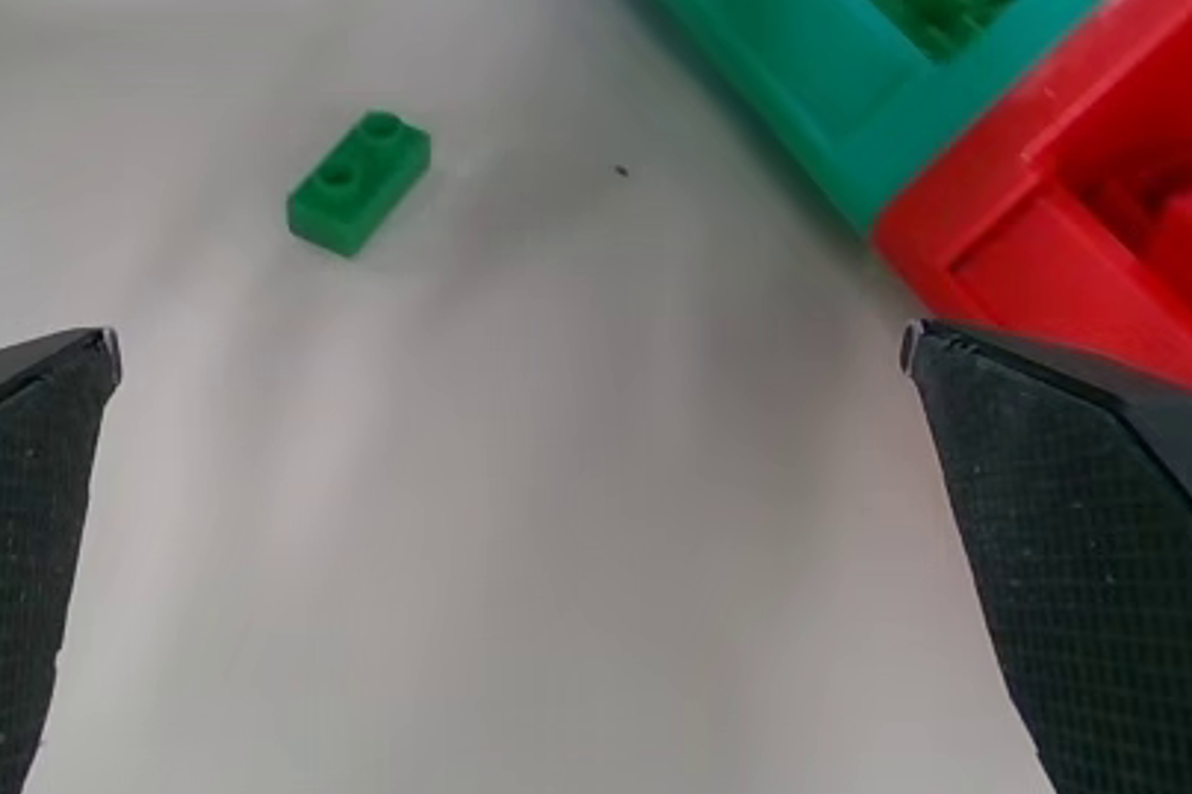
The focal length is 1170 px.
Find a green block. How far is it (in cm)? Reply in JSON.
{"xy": [355, 184], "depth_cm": 23.4}
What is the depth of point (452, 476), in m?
0.21
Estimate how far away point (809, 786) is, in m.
0.17
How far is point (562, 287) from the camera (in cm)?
23.9
